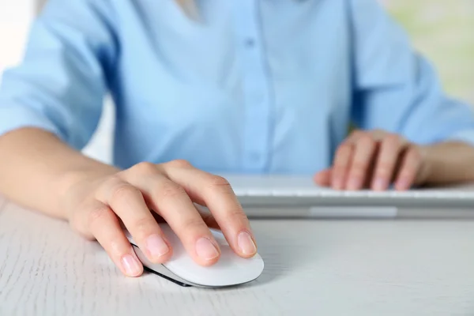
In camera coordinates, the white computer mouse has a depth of 53.0 centimetres.
